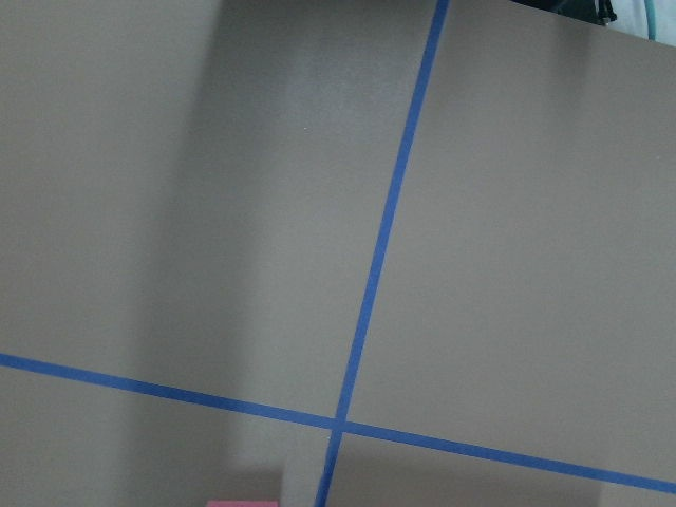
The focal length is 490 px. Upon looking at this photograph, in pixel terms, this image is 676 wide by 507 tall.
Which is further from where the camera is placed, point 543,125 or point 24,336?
point 543,125

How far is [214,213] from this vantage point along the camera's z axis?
1.379 ft

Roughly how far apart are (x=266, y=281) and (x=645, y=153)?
1.205 ft

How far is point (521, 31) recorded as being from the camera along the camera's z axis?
44.0 centimetres

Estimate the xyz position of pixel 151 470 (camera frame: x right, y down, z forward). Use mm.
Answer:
(-160, 187, 417)

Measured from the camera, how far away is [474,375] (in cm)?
43.8

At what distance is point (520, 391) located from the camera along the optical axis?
442mm

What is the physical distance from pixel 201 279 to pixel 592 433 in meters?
0.381

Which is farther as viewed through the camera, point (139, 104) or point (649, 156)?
point (649, 156)

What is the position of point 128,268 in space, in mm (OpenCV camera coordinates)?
(-179, 14, 415)

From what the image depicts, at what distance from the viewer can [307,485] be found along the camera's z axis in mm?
427

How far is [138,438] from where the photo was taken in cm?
41.6

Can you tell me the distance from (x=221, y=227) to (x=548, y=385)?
32.6 centimetres

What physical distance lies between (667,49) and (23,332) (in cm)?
62.7

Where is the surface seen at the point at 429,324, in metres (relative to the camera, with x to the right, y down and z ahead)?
(0.081, 0.065, 0.435)

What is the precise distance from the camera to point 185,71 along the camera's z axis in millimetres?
418

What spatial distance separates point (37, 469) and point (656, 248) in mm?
582

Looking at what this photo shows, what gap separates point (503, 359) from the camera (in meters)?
0.440

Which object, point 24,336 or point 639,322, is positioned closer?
point 24,336

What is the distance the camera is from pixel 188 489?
419mm

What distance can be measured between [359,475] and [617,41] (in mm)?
459
